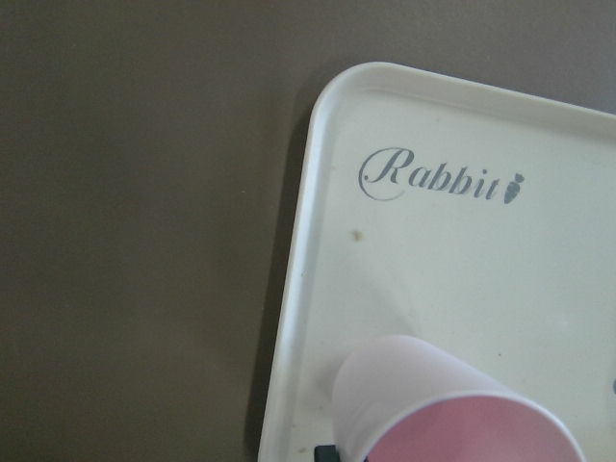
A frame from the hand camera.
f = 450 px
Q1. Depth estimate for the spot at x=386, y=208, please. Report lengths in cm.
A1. 22.1 centimetres

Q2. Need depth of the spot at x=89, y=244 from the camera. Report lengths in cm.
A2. 19.9 centimetres

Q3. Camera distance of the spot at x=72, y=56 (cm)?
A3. 19.7 centimetres

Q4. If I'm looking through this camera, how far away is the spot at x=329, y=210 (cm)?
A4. 21.7 centimetres

